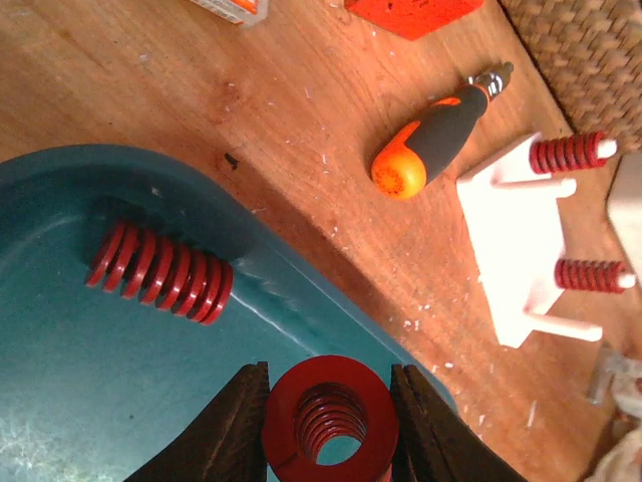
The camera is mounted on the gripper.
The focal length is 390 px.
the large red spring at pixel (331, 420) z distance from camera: 4.2 inches
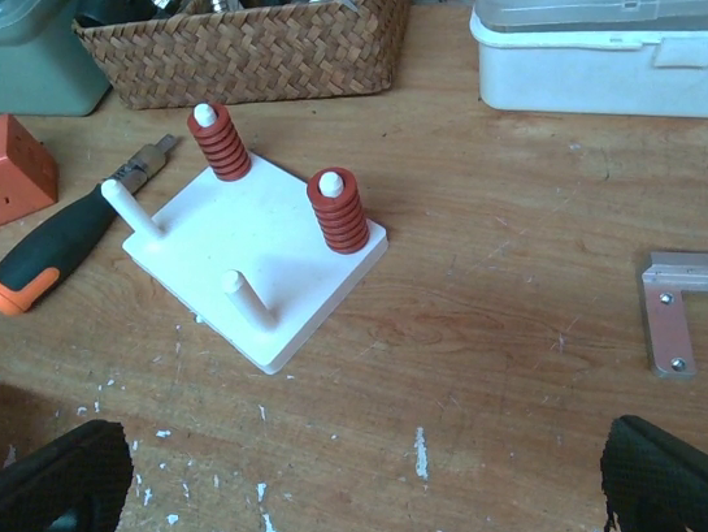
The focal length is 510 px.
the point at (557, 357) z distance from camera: 11.4 inches
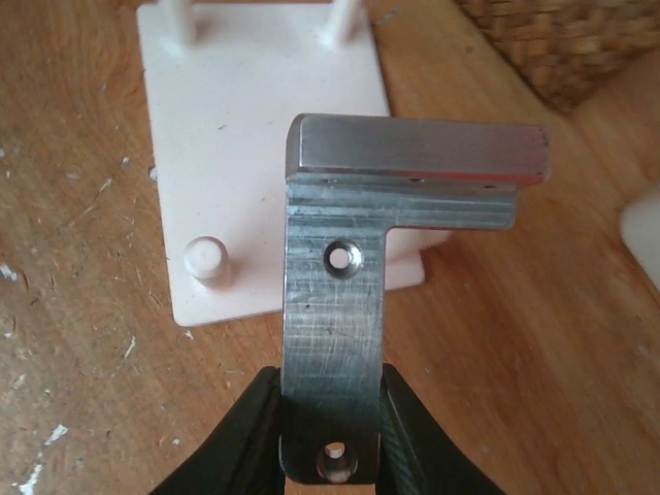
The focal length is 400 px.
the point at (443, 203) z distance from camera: 2.9 inches
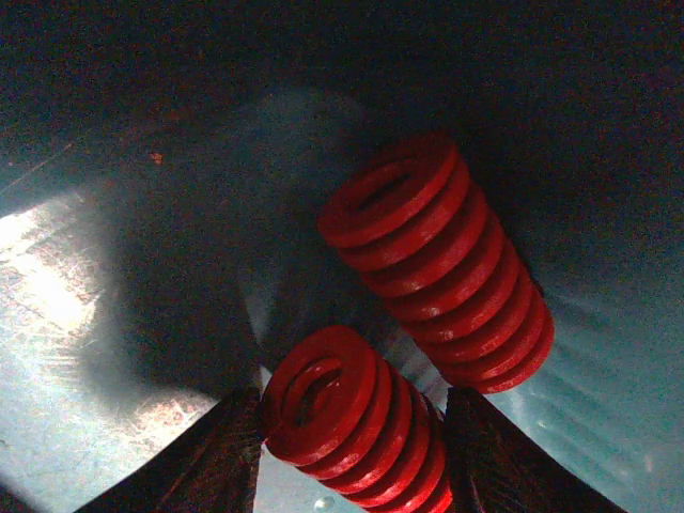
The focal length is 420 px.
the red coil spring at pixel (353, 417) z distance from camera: 3.0 inches
